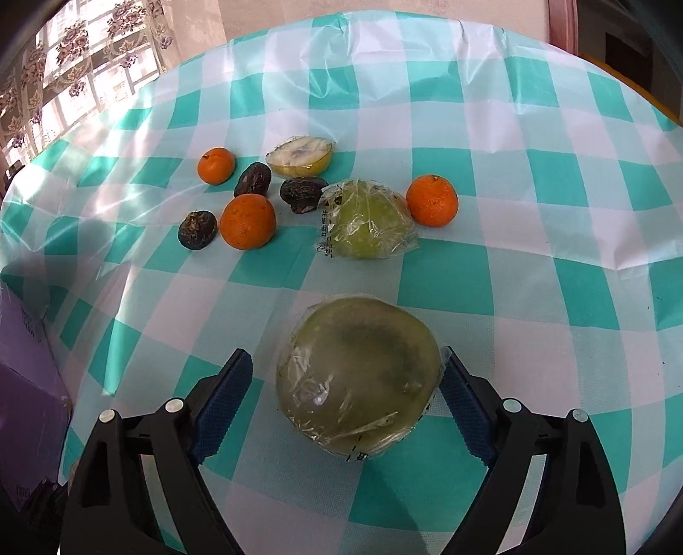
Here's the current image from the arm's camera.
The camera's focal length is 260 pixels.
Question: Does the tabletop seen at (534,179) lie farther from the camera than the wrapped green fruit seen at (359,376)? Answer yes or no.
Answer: yes

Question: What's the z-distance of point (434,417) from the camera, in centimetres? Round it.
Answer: 10 centimetres

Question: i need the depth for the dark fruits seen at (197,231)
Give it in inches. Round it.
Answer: 7 inches

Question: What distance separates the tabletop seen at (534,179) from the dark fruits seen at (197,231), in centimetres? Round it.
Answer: 29 centimetres

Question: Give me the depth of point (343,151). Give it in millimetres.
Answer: 247 millimetres

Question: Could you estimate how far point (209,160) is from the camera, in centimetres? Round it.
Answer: 24 centimetres

